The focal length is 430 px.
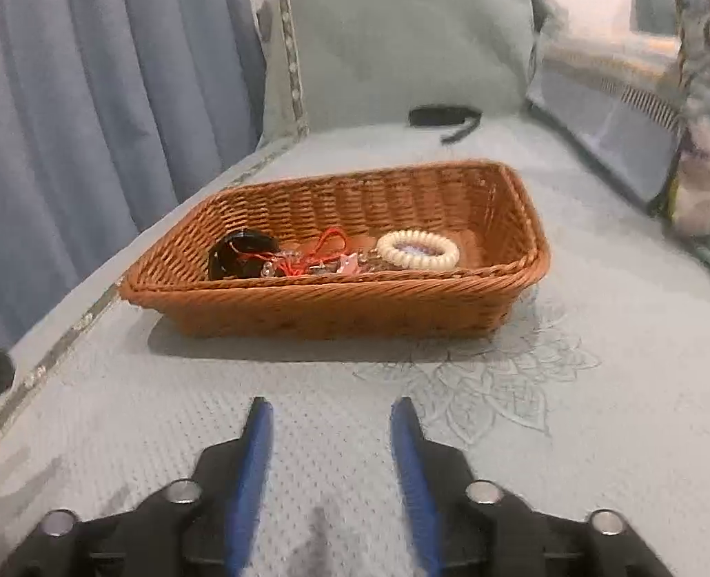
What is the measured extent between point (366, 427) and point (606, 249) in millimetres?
282

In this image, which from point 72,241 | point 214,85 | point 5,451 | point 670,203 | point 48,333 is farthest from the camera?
point 214,85

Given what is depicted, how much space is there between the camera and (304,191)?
1.295ft

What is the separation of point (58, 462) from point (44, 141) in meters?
0.58

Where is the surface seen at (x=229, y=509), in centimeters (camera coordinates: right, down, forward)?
(-2.4, 4.3, 7.2)

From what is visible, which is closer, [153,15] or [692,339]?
[692,339]

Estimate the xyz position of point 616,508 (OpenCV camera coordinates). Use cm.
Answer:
(12.0, 9.7, 14.6)

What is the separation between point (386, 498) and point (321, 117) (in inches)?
43.56

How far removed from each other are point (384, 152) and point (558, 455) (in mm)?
651

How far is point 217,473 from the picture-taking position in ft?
0.27

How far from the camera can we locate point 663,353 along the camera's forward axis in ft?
0.73

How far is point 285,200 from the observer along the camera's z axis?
40.2 centimetres

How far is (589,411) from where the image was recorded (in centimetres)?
19.8

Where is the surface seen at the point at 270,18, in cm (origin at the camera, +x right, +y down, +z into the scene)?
(-24.0, -81.0, 106.8)

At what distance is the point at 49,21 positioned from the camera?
46.0 centimetres

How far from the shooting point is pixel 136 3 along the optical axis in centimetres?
64.7

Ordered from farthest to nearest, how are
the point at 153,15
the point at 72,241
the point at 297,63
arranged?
the point at 297,63, the point at 153,15, the point at 72,241

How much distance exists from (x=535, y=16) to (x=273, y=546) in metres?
1.30

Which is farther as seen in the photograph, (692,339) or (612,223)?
(612,223)

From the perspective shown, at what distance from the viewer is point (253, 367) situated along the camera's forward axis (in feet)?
0.89

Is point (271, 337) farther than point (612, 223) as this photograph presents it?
No

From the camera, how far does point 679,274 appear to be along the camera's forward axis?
0.986 ft

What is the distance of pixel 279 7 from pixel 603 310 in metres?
1.21
